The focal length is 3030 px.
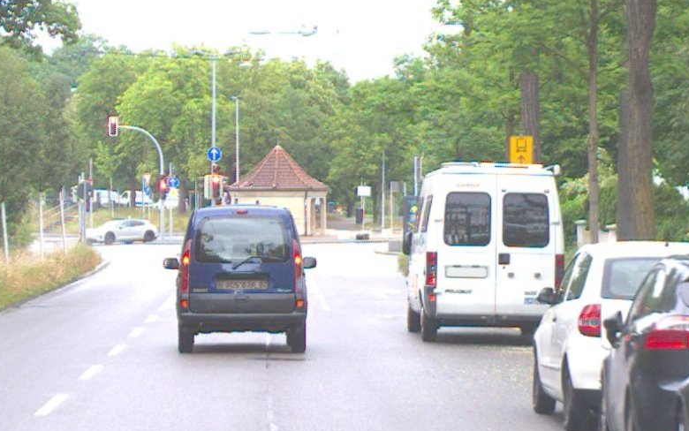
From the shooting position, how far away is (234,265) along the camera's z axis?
3673 centimetres

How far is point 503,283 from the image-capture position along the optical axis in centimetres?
4199

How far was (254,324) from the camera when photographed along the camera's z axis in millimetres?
37411

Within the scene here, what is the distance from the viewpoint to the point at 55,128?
2686 inches

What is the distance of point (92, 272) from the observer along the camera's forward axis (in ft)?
257
